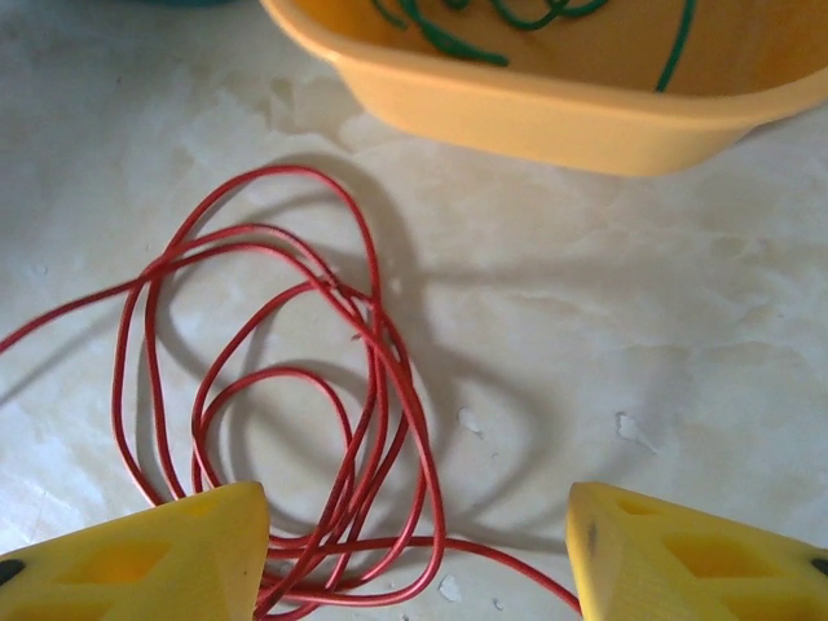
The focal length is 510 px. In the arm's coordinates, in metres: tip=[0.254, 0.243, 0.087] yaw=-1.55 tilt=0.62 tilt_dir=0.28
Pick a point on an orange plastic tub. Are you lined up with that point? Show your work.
Orange plastic tub: at (573, 102)
Where the gripper would land, going straight down: (456, 456)
Gap right in the picture ~ 0.033 m
Gap up in the picture ~ 0.083 m
Picture right, in the arm's axes = (cos(yaw), sin(yaw)) = (cos(-1.55), sin(-1.55)) = (0.021, -1.000)
Picture up, in the arm's axes = (-sin(yaw), cos(yaw)) = (1.000, 0.021)
Move = gap right * picture right + gap up * picture up = 0.033 * (0.021, -1.000) + 0.083 * (1.000, 0.021) = (0.084, -0.031) m
Target = tip + move = (0.254, 0.243) + (0.084, -0.031) = (0.338, 0.212) m
Length of the move = sqrt(0.084**2 + (-0.031)**2) = 0.090 m
Lined up (within 0.02 m)? 0.090 >= 0.02, so no
